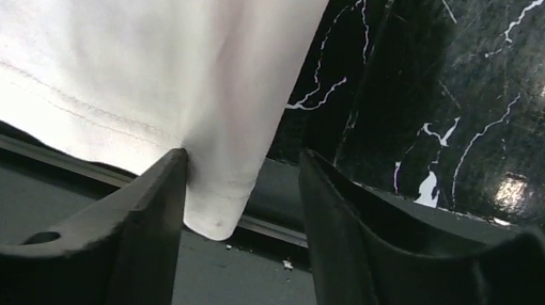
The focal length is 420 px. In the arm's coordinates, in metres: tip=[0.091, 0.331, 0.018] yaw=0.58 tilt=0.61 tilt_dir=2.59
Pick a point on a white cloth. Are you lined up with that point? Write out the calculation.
White cloth: at (117, 0)
Spot straight below the gripper: (240, 160)
Error right in the picture ≈ -0.039 m
Error up in the picture ≈ 0.055 m
Picture right, in the arm's axes = (cos(yaw), sin(yaw)) = (cos(0.58), sin(0.58)) = (0.836, 0.548)
Picture up, in the arm's axes = (-sin(yaw), cos(yaw)) = (-0.548, 0.836)
Move = error right × picture right + error up × picture up = -0.039 × (0.836, 0.548) + 0.055 × (-0.548, 0.836) = (-0.063, 0.025) m
Goal = tip + move = (0.091, 0.331) + (-0.063, 0.025) = (0.028, 0.356) m
Length of the move = √((-0.063)² + 0.025²) = 0.068 m
Lined up (within 0.02 m)? 0.068 ≥ 0.02, so no
